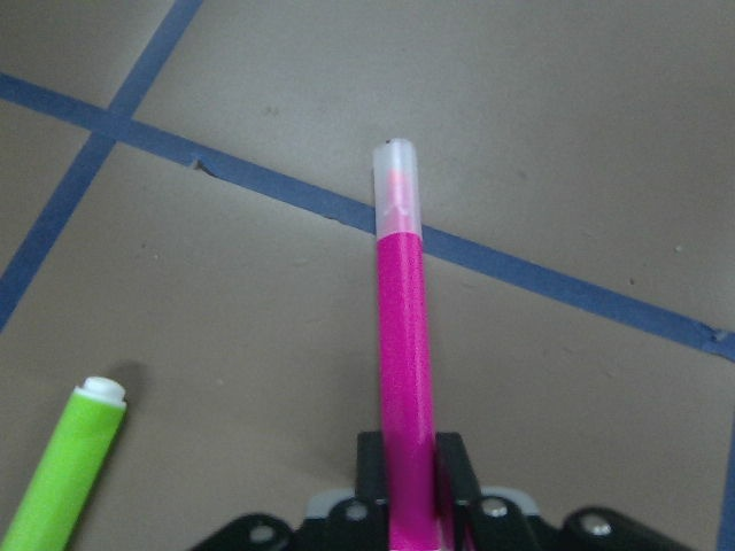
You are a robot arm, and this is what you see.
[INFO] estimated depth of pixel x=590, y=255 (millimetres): 187
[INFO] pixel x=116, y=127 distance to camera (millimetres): 198
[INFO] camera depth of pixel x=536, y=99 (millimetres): 207
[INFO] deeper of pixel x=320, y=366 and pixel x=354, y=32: pixel x=354, y=32
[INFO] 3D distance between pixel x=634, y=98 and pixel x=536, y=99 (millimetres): 39
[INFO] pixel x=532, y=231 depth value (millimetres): 189
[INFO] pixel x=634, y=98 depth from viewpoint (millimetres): 209
